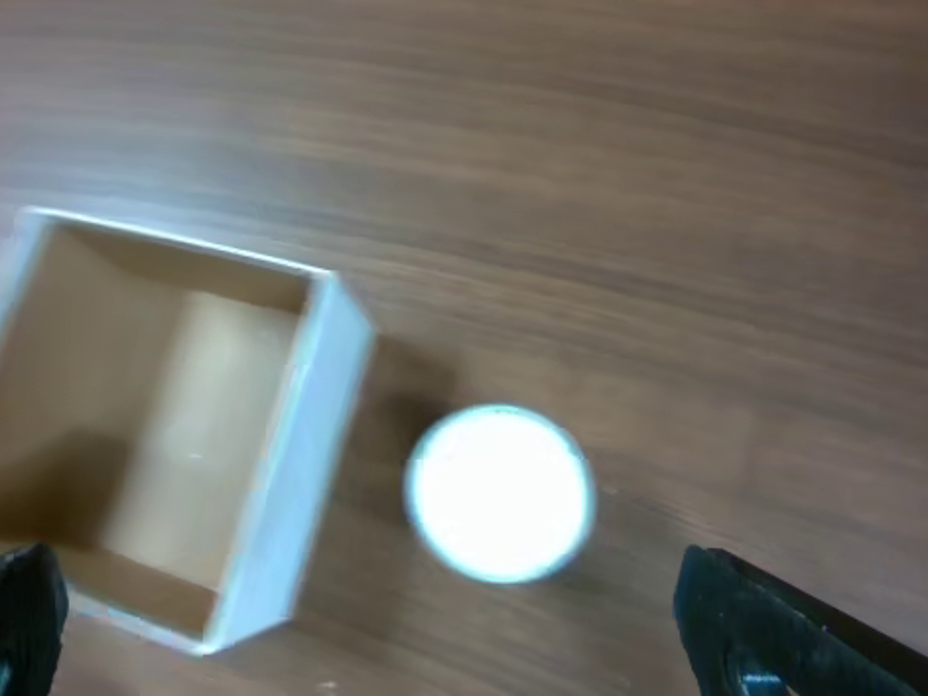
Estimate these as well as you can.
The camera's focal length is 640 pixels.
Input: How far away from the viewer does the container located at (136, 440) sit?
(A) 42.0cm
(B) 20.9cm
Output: (A)
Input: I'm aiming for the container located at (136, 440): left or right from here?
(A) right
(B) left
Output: (B)
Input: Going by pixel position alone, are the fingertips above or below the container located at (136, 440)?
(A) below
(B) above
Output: (A)
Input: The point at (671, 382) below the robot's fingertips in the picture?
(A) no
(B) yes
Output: (A)
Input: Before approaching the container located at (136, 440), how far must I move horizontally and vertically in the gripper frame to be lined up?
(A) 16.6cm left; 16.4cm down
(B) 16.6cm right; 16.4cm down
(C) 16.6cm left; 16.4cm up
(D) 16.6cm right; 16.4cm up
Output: (A)
